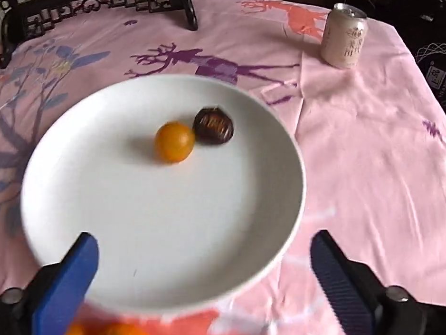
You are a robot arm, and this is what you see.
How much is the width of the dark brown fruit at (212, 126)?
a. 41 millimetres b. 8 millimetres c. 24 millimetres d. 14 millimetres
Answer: a. 41 millimetres
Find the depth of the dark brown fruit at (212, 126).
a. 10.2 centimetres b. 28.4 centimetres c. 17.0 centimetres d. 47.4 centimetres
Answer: b. 28.4 centimetres
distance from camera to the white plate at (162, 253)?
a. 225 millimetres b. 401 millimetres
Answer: a. 225 millimetres
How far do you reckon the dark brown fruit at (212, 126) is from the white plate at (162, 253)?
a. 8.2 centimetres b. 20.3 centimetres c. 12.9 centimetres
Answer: c. 12.9 centimetres
